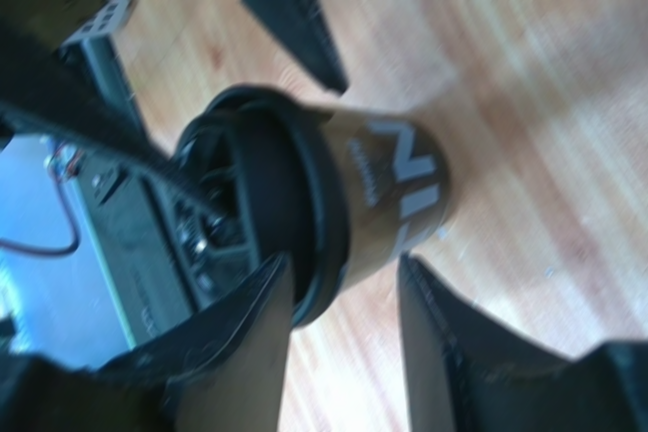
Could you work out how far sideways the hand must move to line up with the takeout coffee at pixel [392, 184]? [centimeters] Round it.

2 cm to the right

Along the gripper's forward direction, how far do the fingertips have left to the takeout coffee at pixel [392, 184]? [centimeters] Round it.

4 cm

